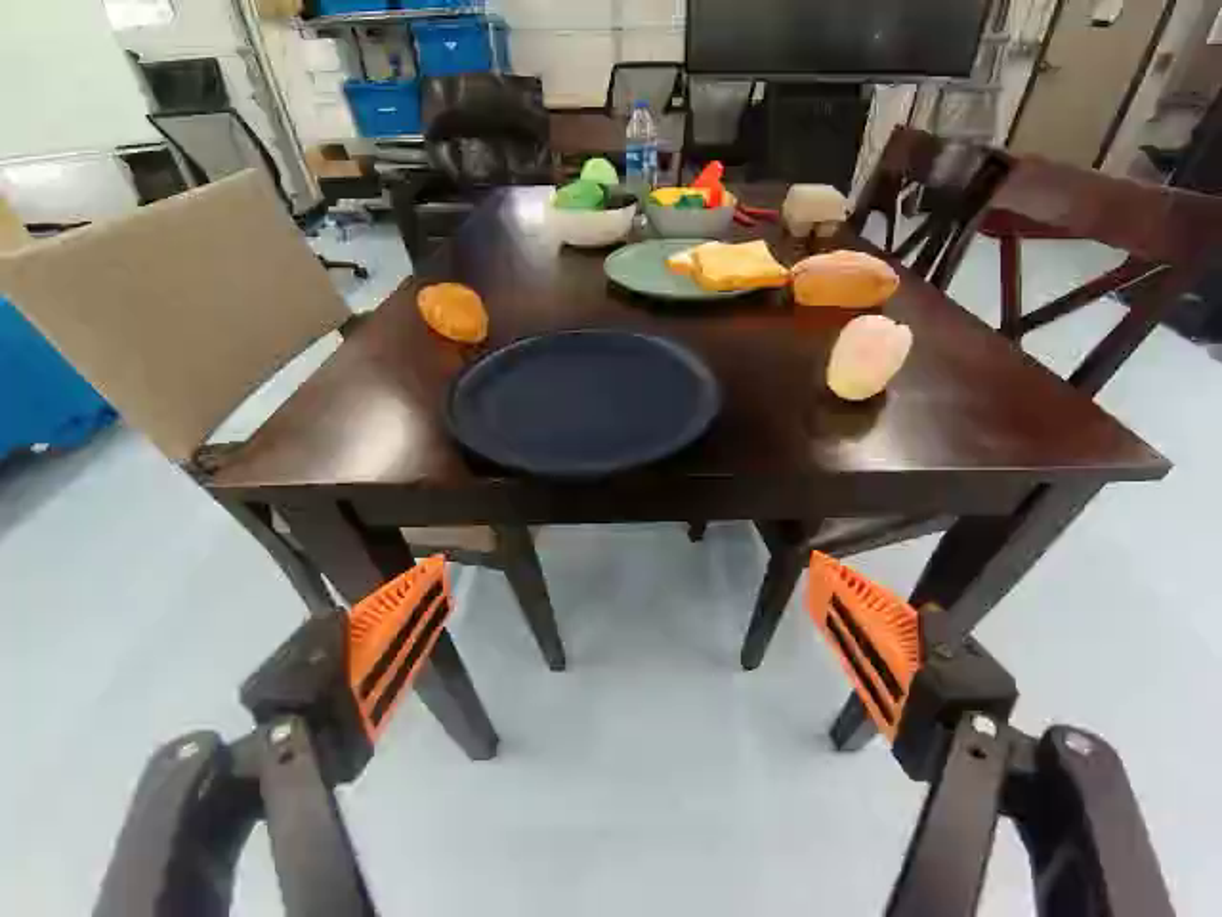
<question>Camera-to-dark table range (cm)?</question>
<answer>38.0 cm</answer>
<question>In this picture, how far from the camera is the golden-brown croissant (cm)?</question>
<answer>52.1 cm</answer>
<question>closest to cam between the bottle and the pale roll?</question>
<answer>the pale roll</answer>
